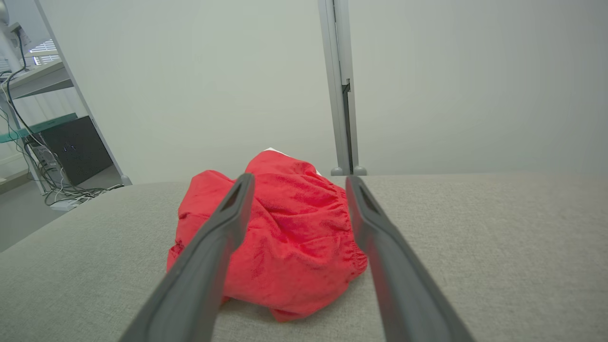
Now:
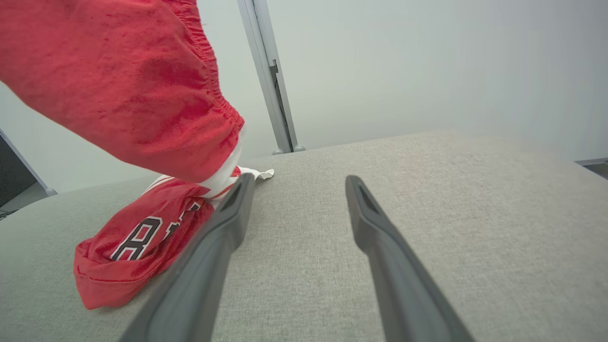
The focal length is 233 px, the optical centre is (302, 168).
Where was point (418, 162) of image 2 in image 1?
[520, 210]
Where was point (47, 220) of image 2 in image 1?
[130, 210]
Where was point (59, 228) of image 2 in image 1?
[141, 221]
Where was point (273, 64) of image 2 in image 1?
[346, 83]
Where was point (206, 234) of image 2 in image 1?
on the gripper
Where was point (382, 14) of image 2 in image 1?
[472, 38]
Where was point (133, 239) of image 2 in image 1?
hidden
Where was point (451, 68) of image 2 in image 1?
[546, 101]
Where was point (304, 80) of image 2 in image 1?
[376, 101]
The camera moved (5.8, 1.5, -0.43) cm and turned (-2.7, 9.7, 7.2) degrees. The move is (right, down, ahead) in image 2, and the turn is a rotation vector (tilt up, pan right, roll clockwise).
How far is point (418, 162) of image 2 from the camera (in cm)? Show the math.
Match in image 1: (520, 210)
Lens distortion: too large to triangulate
Estimated depth ≈ 31.7 cm
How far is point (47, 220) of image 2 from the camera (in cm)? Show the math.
Match in image 1: (130, 210)
Lens distortion: too large to triangulate
Estimated depth ≈ 38.2 cm
